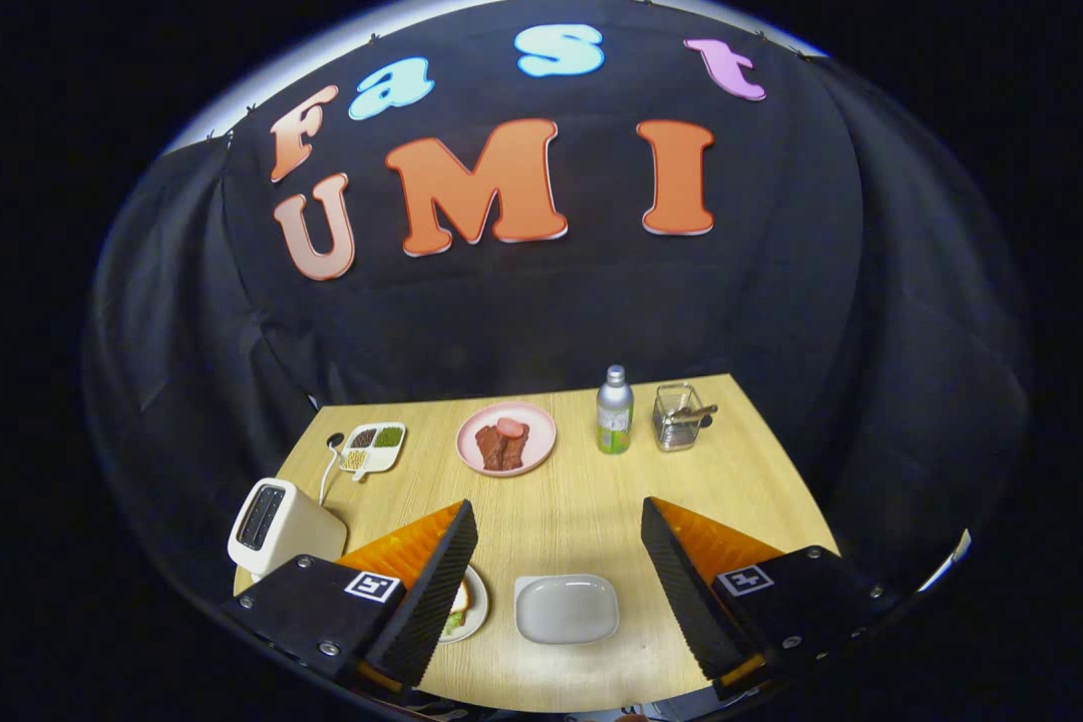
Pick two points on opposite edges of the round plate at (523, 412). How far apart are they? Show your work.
Actual size ≈ 20.4 cm
Edge pixels: (456, 439), (555, 439)
Size in the image = 555 − 456 = 99 px
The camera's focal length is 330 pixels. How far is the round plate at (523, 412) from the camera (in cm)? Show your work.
Depth = focal length × actual size / size in the image = 330 × 20.4 / 99 = 68.0 cm
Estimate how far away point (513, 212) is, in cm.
58.4
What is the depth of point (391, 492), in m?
0.535
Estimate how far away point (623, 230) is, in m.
0.601
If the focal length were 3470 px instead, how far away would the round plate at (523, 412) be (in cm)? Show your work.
Depth = focal length × actual size / size in the image = 3470 × 20.4 / 99 = 715.0 cm
